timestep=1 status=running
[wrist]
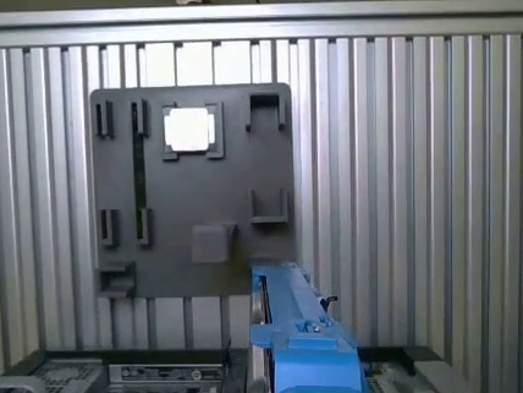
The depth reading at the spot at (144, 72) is 50.3 cm.
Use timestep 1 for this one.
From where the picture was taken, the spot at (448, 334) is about 50.7 cm away.
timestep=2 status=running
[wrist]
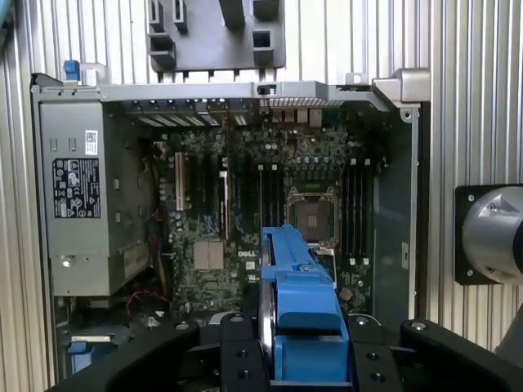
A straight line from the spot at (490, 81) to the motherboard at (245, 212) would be 43.0 cm long.
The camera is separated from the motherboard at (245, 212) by 48.6 cm.
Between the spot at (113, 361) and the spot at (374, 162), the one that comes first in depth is the spot at (113, 361).
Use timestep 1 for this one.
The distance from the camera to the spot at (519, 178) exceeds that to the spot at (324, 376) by 40.8 cm.
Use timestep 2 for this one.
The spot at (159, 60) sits 46.5 cm from the camera.
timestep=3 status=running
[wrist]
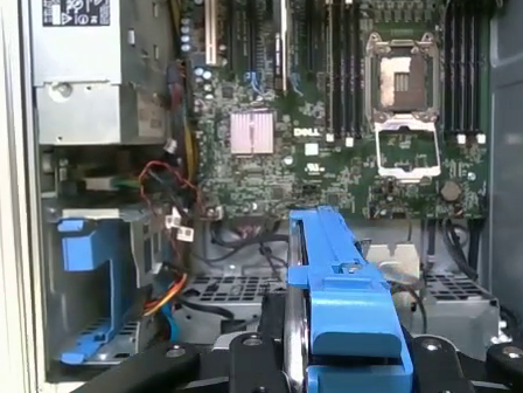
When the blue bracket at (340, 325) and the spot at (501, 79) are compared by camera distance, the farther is the spot at (501, 79).
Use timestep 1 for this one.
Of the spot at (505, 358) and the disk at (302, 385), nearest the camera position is the disk at (302, 385).
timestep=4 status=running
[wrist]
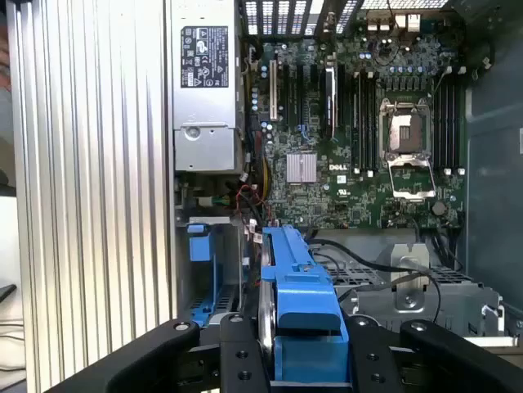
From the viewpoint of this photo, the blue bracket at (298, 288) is 9.8 cm away.
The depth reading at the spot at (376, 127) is 47.8 cm.
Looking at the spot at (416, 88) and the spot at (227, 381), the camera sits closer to the spot at (227, 381).
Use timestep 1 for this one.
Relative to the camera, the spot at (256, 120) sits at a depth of 49.5 cm.
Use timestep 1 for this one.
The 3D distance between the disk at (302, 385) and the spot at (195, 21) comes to 46.8 cm.
